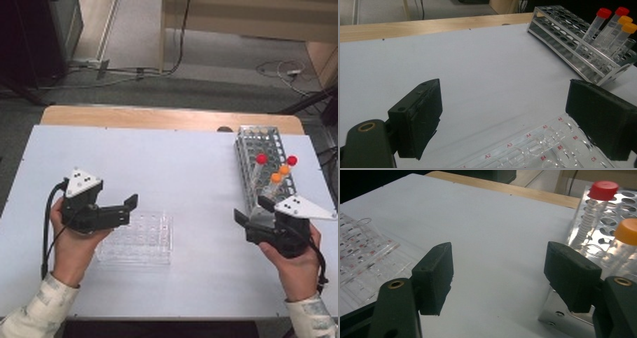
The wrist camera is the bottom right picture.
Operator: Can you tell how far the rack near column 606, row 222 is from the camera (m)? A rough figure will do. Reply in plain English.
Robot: The rack near column 606, row 222 lies at roughly 0.20 m from the camera.
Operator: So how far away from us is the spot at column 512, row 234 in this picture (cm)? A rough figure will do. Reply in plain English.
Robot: Looking through the camera, the spot at column 512, row 234 is about 30 cm away.
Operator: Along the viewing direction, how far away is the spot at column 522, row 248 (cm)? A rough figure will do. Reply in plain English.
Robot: The spot at column 522, row 248 has a depth from the camera of 28 cm.
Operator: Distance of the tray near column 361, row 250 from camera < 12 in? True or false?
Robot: true
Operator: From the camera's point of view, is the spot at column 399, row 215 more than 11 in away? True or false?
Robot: true
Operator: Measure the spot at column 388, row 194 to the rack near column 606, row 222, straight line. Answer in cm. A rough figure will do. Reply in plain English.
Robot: The direct distance between the spot at column 388, row 194 and the rack near column 606, row 222 works out to 54 cm.
